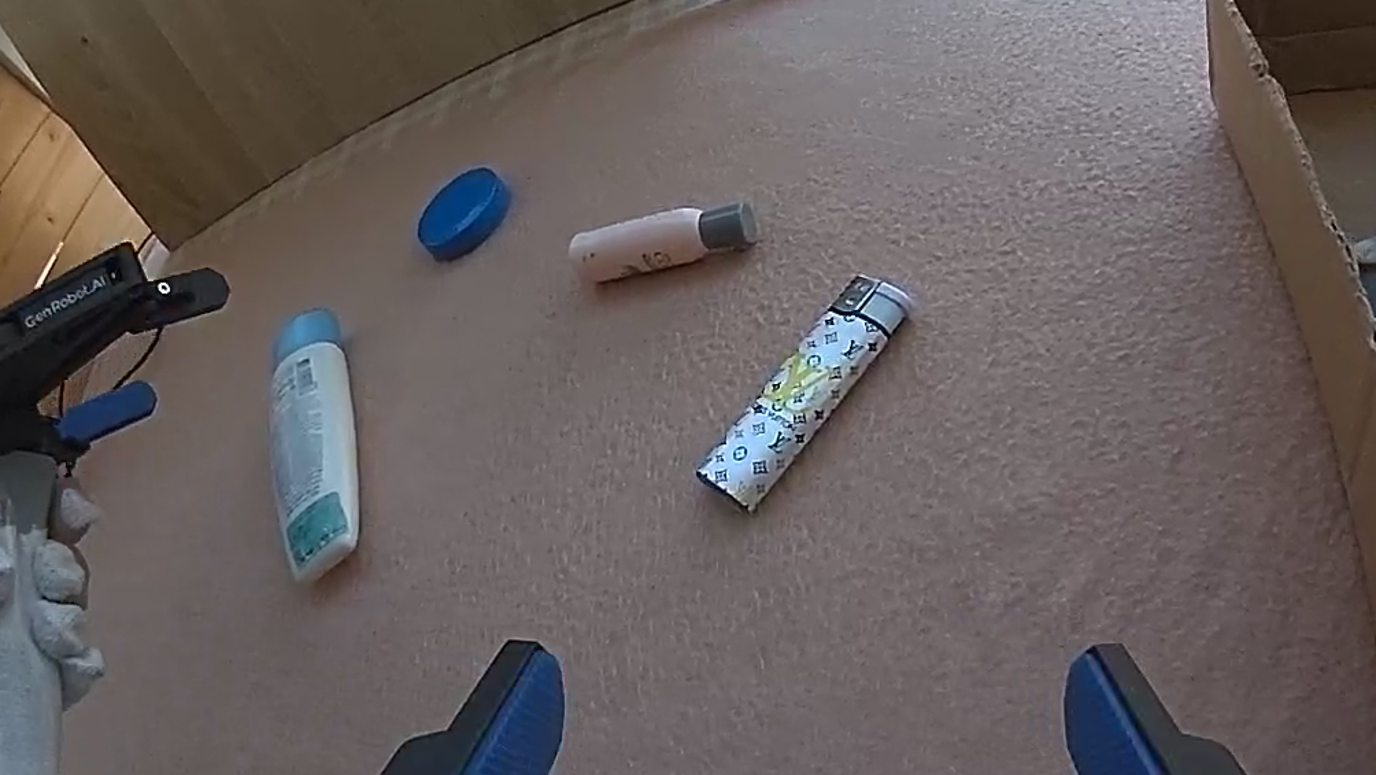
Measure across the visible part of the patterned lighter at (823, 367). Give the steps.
Actual size ≈ 8.2 cm
Opposite edges: (722, 493), (891, 284)
Apparent size = √((891 - 722)² + (493 - 284)²) = 269 px
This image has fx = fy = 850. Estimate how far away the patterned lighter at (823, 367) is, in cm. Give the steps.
Depth = focal length × actual size / apparent size = 850 × 8.2 / 269 = 25.9 cm
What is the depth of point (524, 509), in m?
0.284
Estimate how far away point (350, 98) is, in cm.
49.2
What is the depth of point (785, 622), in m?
0.230
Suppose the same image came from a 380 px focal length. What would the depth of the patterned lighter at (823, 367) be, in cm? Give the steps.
Depth = focal length × actual size / apparent size = 380 × 8.2 / 269 = 11.6 cm
